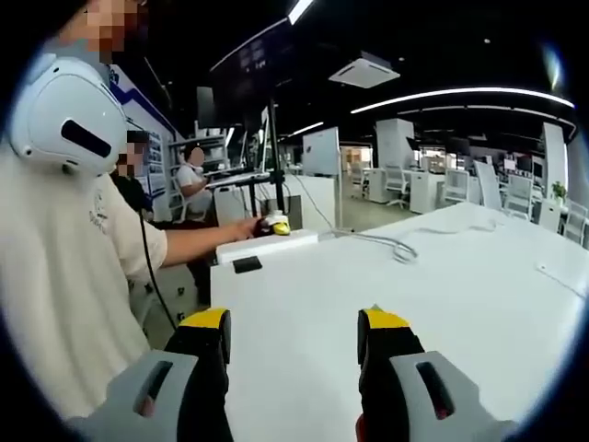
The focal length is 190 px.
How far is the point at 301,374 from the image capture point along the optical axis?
0.452 ft

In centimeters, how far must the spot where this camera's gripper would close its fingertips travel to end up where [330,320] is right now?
10.2

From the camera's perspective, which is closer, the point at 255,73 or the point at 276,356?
the point at 276,356

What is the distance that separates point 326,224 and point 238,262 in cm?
179.4

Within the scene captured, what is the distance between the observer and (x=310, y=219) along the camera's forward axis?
2005 mm

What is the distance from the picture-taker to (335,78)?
265.0 centimetres

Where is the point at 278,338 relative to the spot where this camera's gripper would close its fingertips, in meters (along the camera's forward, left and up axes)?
(0.057, 0.028, -0.069)

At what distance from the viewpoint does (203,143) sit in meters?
4.07

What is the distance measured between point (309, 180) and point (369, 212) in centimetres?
192.2

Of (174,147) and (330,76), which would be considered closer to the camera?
(330,76)

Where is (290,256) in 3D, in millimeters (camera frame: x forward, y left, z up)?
(376, 7, -63)

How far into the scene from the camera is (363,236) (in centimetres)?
43.9

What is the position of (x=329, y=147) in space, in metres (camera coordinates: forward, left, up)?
(2.275, -0.440, 0.959)

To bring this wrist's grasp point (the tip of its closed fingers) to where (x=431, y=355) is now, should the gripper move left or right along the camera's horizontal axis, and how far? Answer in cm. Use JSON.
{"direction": "right", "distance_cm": 4.3}

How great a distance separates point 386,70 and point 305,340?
3.55 meters

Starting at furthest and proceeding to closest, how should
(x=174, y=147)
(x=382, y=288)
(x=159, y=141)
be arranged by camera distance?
(x=174, y=147)
(x=159, y=141)
(x=382, y=288)

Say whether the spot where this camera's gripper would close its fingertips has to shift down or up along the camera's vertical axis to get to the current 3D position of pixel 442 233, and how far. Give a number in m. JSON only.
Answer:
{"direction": "up", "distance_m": 0.030}

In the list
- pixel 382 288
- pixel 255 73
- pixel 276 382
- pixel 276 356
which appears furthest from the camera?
pixel 255 73

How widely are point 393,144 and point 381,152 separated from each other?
1.491 feet

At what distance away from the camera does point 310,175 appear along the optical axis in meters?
2.84

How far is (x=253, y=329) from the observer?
0.20 metres

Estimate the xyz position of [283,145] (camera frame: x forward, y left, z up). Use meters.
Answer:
(5.124, 0.283, 2.193)

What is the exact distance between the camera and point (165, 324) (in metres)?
1.01

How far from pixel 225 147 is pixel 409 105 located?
5.04 m

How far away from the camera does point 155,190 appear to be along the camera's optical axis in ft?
9.23

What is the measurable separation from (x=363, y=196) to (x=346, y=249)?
4694 mm

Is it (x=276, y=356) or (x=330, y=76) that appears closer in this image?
(x=276, y=356)
